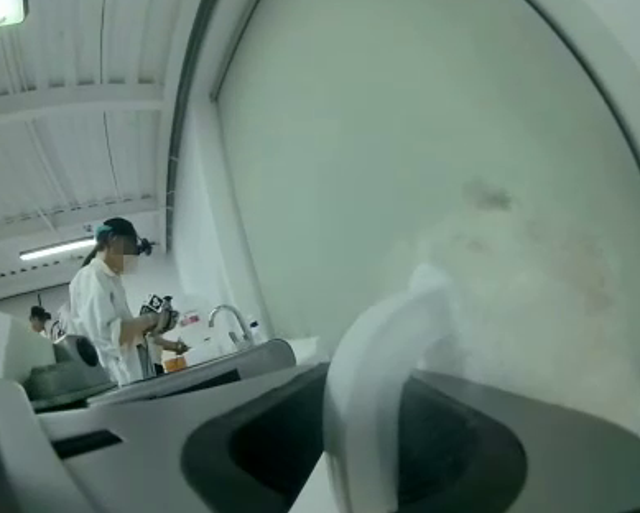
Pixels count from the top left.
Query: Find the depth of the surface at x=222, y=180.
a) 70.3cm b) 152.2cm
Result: b) 152.2cm
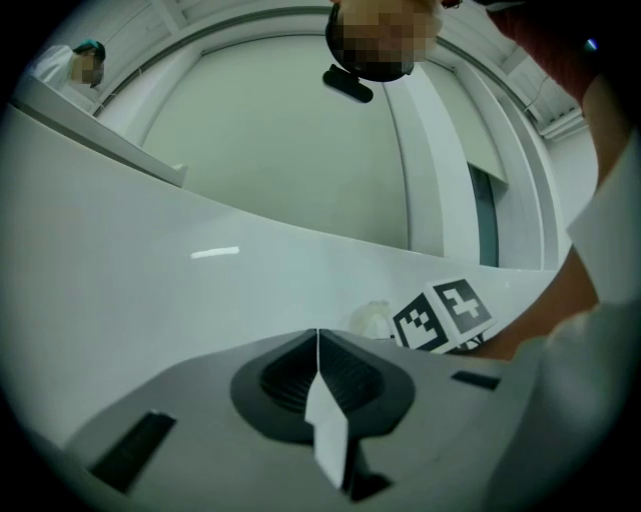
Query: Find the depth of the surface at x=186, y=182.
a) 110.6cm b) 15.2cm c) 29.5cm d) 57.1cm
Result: d) 57.1cm
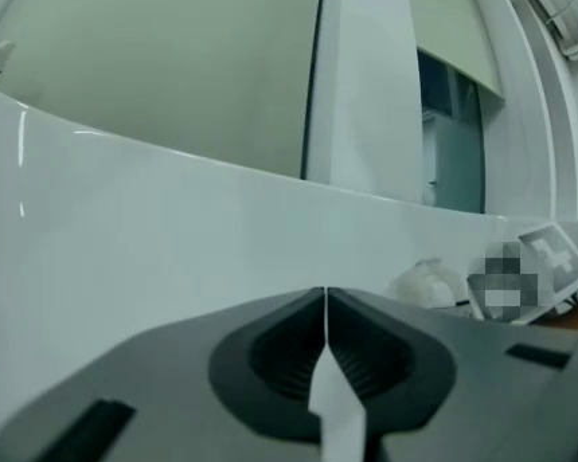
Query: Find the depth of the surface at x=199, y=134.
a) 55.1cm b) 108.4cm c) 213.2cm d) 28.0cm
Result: a) 55.1cm
